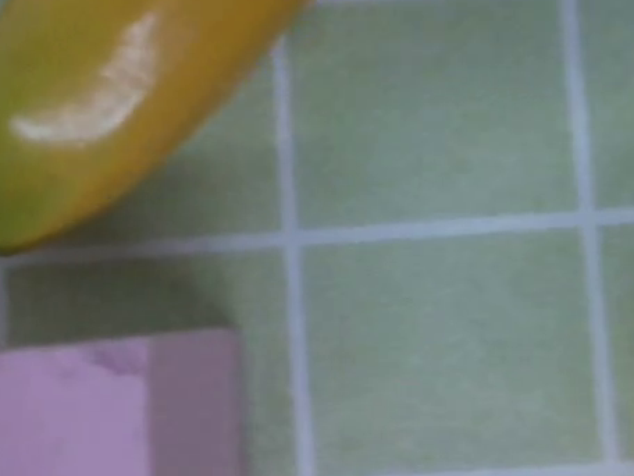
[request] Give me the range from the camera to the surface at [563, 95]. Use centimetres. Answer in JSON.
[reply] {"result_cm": 19.6}
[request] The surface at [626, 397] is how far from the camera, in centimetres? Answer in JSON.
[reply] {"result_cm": 19.1}
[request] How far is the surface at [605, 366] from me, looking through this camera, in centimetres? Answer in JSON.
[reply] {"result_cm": 19.2}
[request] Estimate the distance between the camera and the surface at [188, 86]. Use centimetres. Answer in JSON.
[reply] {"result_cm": 19.1}
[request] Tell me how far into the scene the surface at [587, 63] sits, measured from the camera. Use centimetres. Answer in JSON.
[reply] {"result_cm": 19.6}
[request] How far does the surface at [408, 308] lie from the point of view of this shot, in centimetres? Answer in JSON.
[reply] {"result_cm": 20.1}
